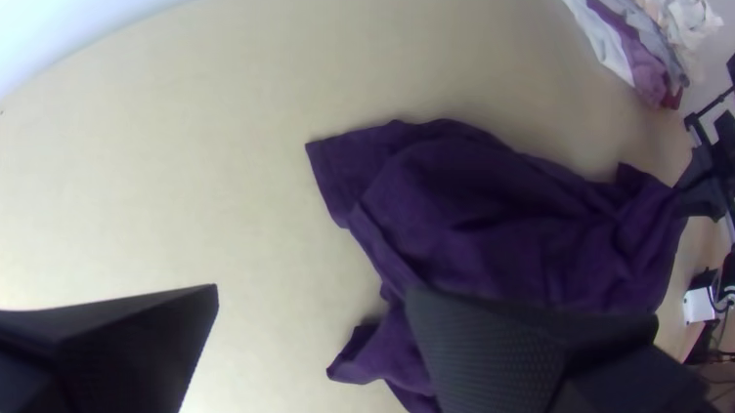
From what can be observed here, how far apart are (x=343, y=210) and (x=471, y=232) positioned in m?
0.107

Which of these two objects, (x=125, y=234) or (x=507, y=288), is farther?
(x=125, y=234)

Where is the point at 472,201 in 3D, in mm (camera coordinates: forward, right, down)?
(248, 80, -4)

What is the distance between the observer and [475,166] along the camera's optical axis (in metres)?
0.269

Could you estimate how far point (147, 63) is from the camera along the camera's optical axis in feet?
1.012

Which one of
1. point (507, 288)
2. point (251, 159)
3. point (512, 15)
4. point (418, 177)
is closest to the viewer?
point (507, 288)

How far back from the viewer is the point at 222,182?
282mm

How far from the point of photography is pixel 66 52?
1.200ft

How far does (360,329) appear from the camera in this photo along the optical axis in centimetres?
25.9

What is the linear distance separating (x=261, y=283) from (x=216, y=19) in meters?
0.323

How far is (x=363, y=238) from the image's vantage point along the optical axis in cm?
24.7

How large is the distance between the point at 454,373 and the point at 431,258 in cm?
14.4

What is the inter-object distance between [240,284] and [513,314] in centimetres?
23.8

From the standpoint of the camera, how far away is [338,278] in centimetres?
27.3

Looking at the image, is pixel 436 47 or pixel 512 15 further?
pixel 512 15

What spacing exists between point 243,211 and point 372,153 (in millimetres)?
125

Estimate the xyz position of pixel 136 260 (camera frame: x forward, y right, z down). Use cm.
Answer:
(24.7, -20.4, 4.9)

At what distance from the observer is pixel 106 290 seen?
9.17 inches

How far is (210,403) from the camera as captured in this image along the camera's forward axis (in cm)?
22.3

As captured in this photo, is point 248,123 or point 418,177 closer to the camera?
point 418,177

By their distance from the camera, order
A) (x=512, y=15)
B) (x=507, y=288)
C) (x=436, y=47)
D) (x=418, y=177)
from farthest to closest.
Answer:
1. (x=512, y=15)
2. (x=436, y=47)
3. (x=418, y=177)
4. (x=507, y=288)

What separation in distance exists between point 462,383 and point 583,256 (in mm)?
263

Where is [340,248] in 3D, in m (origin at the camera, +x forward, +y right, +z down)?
(0.280, -0.022, 0.035)
